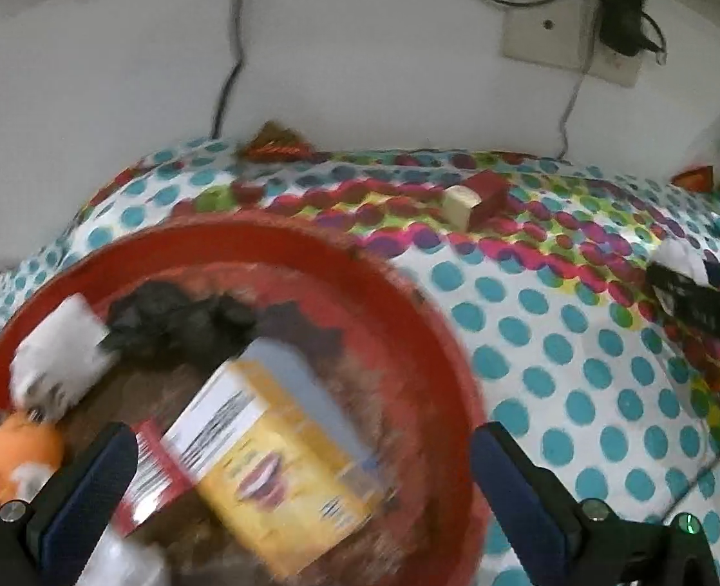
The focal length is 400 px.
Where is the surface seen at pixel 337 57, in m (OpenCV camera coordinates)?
(-0.015, -0.226, 0.333)

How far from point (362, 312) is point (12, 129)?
494mm

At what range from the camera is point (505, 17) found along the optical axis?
0.294 meters

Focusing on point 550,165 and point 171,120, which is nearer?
point 171,120

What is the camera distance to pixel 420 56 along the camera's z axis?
13.15 inches

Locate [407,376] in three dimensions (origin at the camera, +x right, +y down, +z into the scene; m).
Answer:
(0.029, 0.049, 0.234)

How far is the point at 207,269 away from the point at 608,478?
12.56 inches

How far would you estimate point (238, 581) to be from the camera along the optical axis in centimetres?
15.3

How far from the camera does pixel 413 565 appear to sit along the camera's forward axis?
0.162m

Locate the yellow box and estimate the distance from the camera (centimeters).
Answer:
(280, 467), 14.3 centimeters

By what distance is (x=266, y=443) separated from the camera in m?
0.145

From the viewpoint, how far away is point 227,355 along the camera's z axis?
0.631 ft

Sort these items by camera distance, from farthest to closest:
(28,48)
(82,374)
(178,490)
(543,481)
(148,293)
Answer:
1. (28,48)
2. (148,293)
3. (82,374)
4. (178,490)
5. (543,481)

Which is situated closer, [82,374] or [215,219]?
[82,374]

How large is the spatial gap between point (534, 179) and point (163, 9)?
1.342 ft

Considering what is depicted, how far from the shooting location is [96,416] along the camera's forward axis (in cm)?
20.6

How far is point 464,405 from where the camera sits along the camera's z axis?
184mm

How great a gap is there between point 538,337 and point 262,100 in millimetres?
333
